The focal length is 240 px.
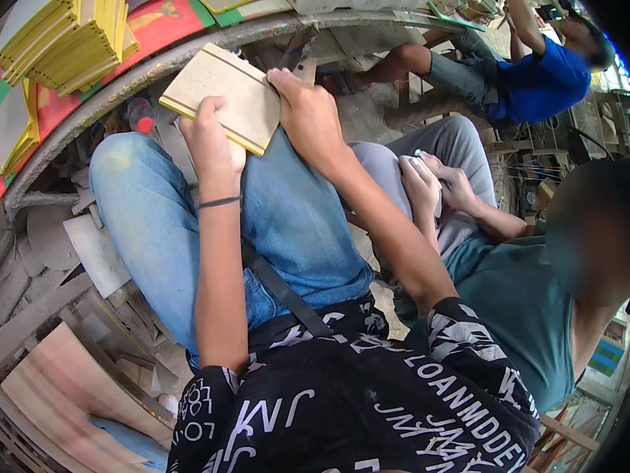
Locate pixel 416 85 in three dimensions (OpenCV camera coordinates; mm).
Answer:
(628, -909, 1163)

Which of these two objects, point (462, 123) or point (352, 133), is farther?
point (352, 133)

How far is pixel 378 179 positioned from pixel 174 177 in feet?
1.117

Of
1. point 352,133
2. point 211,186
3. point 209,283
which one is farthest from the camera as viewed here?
point 352,133

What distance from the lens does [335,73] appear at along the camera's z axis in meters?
0.918

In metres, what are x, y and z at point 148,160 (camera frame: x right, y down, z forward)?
(-0.201, -0.095, 0.233)

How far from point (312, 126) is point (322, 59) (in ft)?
1.821

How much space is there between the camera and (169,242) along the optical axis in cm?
25.4

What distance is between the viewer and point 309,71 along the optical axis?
58.3 centimetres

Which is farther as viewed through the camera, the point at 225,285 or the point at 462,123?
the point at 462,123

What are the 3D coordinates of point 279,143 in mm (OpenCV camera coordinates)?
(-44, -118, 290)

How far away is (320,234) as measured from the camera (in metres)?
0.324

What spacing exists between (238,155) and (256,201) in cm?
8.4

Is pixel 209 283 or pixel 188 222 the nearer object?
pixel 209 283

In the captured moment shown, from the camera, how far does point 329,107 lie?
0.807ft

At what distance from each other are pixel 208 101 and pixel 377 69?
29.82 inches

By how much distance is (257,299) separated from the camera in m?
0.338

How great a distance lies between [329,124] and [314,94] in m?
0.038

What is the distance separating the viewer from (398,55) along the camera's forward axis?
1.882ft

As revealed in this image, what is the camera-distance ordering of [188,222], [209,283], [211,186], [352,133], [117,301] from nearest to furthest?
[211,186], [209,283], [188,222], [117,301], [352,133]

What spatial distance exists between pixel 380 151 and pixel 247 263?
1.057ft

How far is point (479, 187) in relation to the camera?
0.540m

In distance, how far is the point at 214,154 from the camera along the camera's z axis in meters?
0.215
